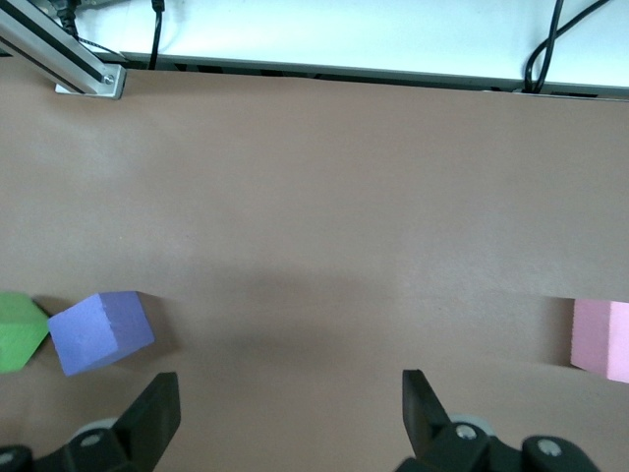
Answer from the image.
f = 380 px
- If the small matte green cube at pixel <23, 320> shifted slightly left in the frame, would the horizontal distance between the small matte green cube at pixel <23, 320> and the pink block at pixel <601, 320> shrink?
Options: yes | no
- no
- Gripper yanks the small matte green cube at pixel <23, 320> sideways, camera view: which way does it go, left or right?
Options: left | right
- right
